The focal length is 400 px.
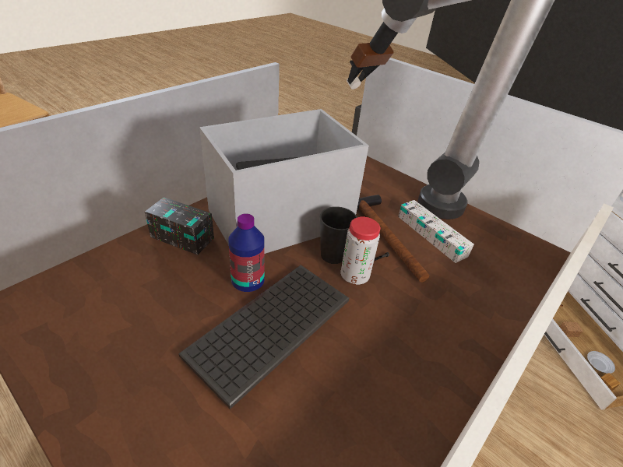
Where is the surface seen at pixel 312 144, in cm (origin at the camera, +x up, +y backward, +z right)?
(22.7, -100.8, 0.3)

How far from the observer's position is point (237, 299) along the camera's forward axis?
0.773 m

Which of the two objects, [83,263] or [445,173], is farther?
[445,173]

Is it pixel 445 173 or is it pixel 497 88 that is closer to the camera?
pixel 497 88

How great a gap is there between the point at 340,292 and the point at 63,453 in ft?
1.648

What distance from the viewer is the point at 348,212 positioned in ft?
2.785

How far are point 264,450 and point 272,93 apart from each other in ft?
3.825

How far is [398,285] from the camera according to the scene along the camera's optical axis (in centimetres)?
83.5

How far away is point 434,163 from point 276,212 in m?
0.422

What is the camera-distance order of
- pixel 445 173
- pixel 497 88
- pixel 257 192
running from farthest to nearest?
pixel 445 173
pixel 497 88
pixel 257 192

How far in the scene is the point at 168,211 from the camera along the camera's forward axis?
850 millimetres

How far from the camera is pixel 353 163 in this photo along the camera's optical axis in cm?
84.6

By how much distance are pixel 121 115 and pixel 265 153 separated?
41.3 cm

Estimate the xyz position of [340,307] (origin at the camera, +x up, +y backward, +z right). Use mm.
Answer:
(-142, -768, 57)

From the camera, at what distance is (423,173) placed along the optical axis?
4.362ft

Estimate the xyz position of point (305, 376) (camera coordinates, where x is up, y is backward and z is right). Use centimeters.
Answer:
(-23.7, -65.8, -1.0)

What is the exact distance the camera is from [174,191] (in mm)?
1287

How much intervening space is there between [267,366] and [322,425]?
0.410 ft

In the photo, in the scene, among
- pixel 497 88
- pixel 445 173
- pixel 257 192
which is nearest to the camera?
pixel 257 192

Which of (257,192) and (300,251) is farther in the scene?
(300,251)

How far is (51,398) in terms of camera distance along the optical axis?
0.599 meters

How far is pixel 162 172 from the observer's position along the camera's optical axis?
1.219 m

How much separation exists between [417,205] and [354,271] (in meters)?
0.308
